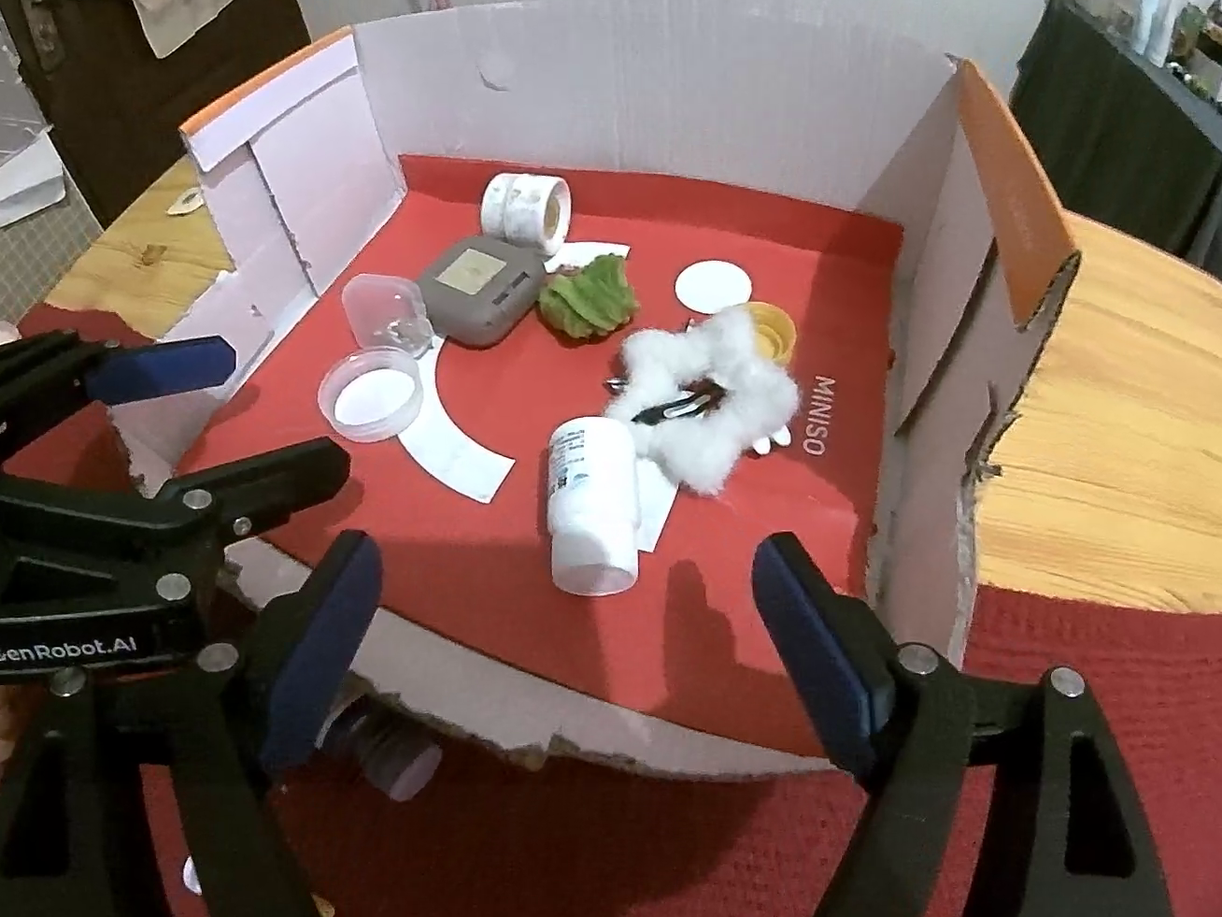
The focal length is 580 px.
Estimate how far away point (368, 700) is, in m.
0.13
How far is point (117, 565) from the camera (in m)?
0.08
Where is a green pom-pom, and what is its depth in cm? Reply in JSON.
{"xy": [591, 302], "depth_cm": 21.0}
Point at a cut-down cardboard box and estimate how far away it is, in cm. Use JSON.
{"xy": [882, 201], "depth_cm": 20.2}
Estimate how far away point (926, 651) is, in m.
0.07
